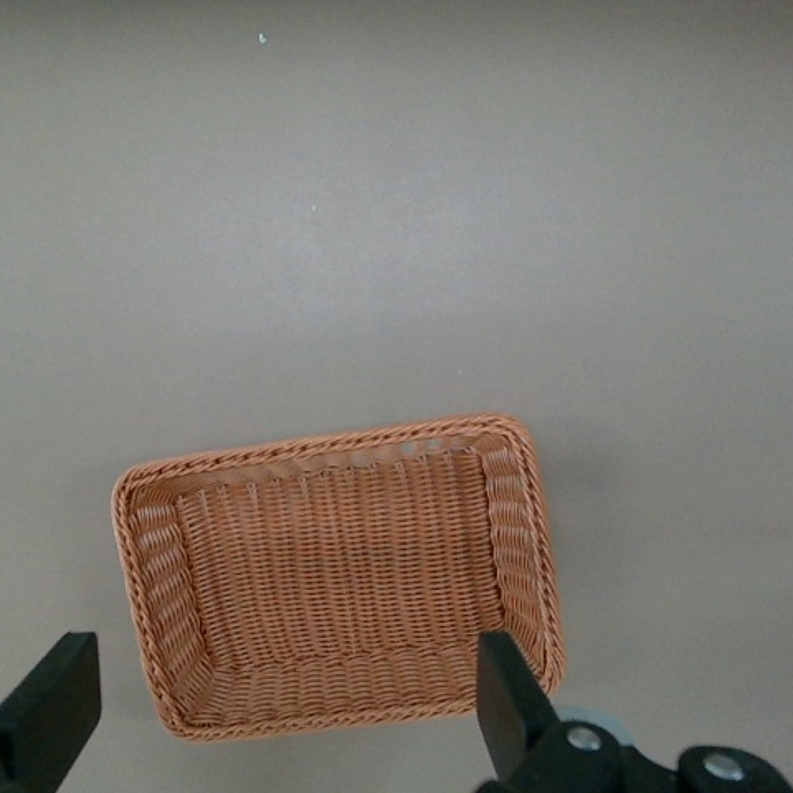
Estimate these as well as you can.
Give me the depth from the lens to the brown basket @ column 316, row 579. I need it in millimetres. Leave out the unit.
571
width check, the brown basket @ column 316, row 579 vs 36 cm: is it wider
No
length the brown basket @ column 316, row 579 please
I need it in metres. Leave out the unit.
0.342
